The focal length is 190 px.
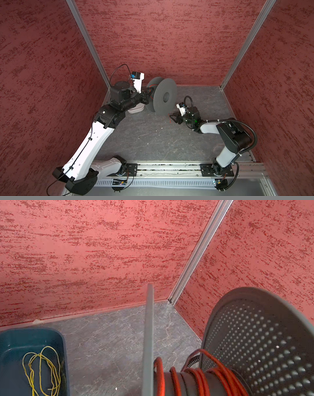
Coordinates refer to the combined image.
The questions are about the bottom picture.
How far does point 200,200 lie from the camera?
2.361ft

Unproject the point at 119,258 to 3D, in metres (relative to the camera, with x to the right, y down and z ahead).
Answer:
(-0.128, -0.122, 0.660)

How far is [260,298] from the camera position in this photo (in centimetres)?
11.1

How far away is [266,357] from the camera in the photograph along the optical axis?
4.07 inches

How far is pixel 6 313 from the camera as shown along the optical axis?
543mm

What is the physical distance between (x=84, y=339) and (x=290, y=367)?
2.042ft

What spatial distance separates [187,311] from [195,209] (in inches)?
17.61

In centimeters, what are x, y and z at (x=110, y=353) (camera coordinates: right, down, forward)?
(-15.4, 17.2, 62.7)

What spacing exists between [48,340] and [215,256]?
27.42 inches

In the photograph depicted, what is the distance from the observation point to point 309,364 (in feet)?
0.262

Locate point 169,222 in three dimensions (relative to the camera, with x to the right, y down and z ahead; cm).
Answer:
(3.9, -24.0, 69.5)

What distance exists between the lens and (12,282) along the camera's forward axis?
0.498 m

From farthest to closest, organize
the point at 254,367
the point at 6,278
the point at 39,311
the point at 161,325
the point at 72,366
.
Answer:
the point at 161,325 → the point at 39,311 → the point at 72,366 → the point at 6,278 → the point at 254,367

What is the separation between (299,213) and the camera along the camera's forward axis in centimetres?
63.7

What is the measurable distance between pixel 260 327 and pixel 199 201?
69.9 cm

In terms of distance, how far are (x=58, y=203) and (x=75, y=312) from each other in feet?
1.190

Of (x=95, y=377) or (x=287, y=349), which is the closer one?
(x=287, y=349)

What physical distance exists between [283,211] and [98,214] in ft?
1.897

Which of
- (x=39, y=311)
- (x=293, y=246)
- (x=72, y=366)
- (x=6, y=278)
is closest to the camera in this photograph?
(x=6, y=278)

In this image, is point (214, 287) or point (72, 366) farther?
point (214, 287)

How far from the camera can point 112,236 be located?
587 millimetres

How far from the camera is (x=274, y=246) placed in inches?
27.22

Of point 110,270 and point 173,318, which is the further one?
point 173,318
